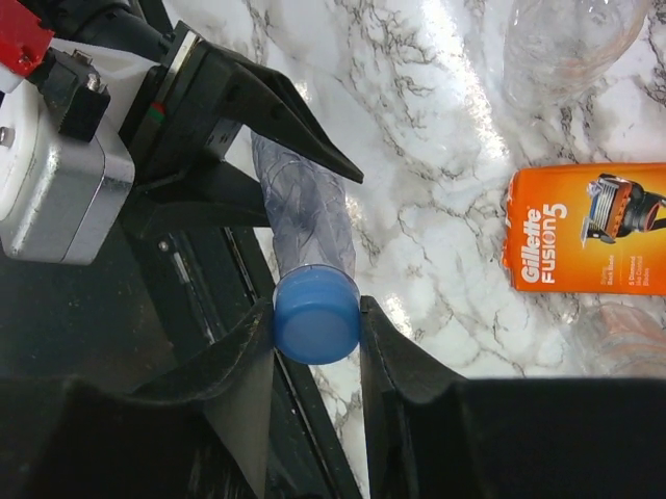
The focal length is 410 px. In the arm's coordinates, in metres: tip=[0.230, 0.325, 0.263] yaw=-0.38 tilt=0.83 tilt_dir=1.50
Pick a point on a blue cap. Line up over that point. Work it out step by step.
Blue cap: pixel (316, 327)
Spot straight below the gripper: (319, 305)
Gap right in the picture: about 0.004 m
Gap up in the picture: about -0.005 m
Picture right, in the arm's axes = (cos(yaw), sin(yaw)) = (cos(-0.38), sin(-0.38)) = (0.929, -0.371)
Picture up, in the arm's axes = (-sin(yaw), cos(yaw)) = (0.371, 0.929)
Move = gap right * picture right + gap up * picture up = 0.004 * (0.929, -0.371) + (-0.005) * (0.371, 0.929) = (0.002, -0.006) m
New position = tip + move = (0.230, 0.325) + (0.002, -0.006) = (0.232, 0.319) m
Distance to move = sqrt(0.002^2 + (-0.006)^2) = 0.006 m
Lined up before moving (within 0.02 m)? 0.006 < 0.02, so yes
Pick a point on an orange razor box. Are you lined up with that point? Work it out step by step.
Orange razor box: pixel (588, 229)
Spot straight below the gripper: (319, 305)
Gap right in the picture: about 0.140 m
Gap up in the picture: about 0.019 m
Picture right, in the arm's axes = (cos(yaw), sin(yaw)) = (cos(-0.38), sin(-0.38)) = (0.929, -0.371)
Picture up, in the arm's axes = (-sin(yaw), cos(yaw)) = (0.371, 0.929)
Move = gap right * picture right + gap up * picture up = 0.140 * (0.929, -0.371) + 0.019 * (0.371, 0.929) = (0.137, -0.034) m
New position = tip + move = (0.230, 0.325) + (0.137, -0.034) = (0.367, 0.291) m
Distance to move = sqrt(0.137^2 + (-0.034)^2) = 0.141 m
Lined up (within 0.02 m)? 0.141 >= 0.02, so no
